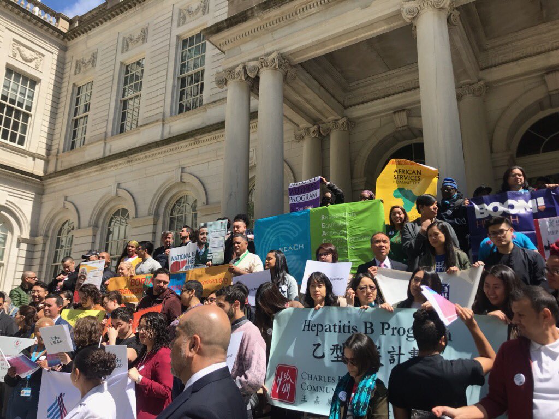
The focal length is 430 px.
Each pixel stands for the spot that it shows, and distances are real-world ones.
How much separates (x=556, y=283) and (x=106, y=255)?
9.21m

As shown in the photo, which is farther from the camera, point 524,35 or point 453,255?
point 524,35

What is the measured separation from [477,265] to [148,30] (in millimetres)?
19608

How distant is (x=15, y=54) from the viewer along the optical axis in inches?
800

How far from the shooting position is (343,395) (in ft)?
10.3

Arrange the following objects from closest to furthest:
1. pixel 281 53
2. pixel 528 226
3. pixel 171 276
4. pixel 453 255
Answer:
pixel 453 255 < pixel 528 226 < pixel 171 276 < pixel 281 53

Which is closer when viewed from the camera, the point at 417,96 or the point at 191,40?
the point at 417,96

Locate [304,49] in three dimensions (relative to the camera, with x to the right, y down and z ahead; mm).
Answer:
(621, -3989, 10812)

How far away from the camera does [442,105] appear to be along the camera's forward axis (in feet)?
26.8

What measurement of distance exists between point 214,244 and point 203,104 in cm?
997

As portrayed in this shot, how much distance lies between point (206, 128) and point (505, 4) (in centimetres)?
1005

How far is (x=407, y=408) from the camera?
9.14ft

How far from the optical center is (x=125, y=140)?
18.9 metres

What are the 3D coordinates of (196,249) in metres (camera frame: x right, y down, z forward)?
(-1.60, 0.76, 8.34)

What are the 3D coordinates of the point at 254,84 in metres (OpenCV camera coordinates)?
(-0.68, -3.42, 11.83)

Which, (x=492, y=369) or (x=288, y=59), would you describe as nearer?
(x=492, y=369)

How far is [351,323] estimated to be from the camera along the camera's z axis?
4059 millimetres

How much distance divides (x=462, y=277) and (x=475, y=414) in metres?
1.56

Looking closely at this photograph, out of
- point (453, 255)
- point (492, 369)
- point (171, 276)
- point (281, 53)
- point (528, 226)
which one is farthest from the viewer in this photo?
point (281, 53)

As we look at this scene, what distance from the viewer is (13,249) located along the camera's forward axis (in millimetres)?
19734

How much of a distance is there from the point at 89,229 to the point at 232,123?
10725 millimetres

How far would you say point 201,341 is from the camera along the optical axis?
2277mm

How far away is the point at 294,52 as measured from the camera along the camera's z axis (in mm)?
10836
